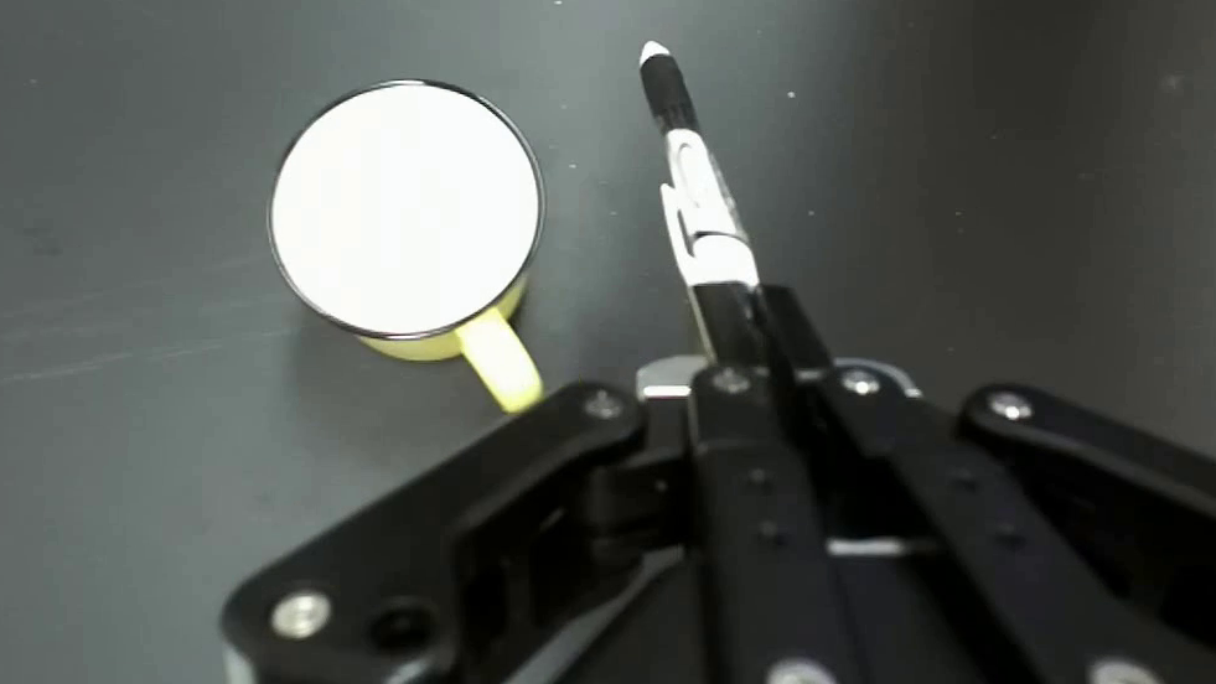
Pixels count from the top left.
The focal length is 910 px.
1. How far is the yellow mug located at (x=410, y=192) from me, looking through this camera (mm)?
About 318 mm from the camera.
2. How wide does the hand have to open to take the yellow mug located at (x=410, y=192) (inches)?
Maybe 3.7 in.
